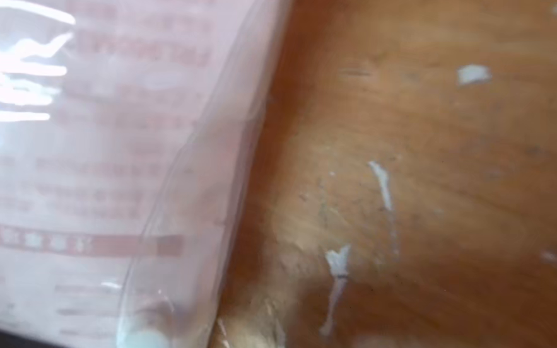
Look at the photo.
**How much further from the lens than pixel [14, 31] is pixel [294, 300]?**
around 4.5cm

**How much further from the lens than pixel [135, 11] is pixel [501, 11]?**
around 2.0cm

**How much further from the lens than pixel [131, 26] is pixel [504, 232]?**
around 2.3cm

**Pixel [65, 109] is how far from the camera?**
around 6.8cm

